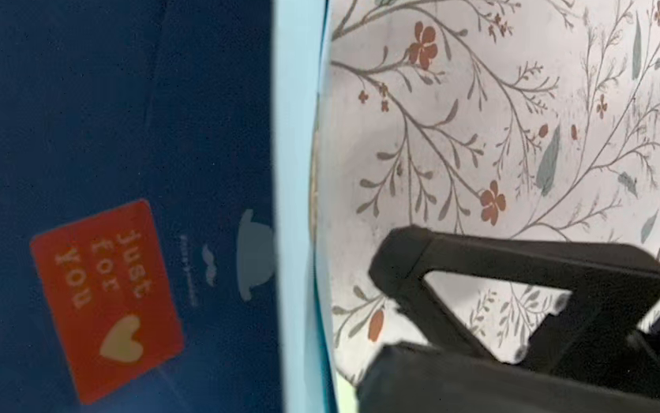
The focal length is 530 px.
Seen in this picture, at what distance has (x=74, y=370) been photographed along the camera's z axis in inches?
4.26

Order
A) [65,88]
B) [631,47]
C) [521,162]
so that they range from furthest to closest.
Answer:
1. [631,47]
2. [521,162]
3. [65,88]

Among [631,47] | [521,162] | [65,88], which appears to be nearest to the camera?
[65,88]

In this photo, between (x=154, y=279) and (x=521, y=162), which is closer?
(x=154, y=279)

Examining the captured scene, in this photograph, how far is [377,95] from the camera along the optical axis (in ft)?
0.564

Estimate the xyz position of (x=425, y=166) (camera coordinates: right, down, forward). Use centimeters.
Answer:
(3.3, -1.3, 19.1)

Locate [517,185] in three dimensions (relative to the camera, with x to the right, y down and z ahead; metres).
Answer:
(0.081, -0.008, 0.234)

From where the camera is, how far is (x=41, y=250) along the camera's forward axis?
10.2 cm

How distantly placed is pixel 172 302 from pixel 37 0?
6.4 centimetres

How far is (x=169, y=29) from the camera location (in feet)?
0.385

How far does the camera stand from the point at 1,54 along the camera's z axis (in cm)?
9.6

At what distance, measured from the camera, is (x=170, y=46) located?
117 mm

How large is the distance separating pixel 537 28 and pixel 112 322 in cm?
20.4

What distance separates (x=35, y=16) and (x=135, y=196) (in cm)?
3.7

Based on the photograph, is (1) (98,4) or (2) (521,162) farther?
(2) (521,162)

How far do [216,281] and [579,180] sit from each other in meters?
0.214

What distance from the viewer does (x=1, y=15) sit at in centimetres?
9.5

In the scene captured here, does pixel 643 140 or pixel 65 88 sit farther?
pixel 643 140

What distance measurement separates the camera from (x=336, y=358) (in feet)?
0.550

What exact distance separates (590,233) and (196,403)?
0.239 metres

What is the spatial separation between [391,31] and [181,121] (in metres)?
0.083

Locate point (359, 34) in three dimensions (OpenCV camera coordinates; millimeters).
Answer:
(8, -49, 164)

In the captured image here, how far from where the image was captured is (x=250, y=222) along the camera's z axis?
136mm
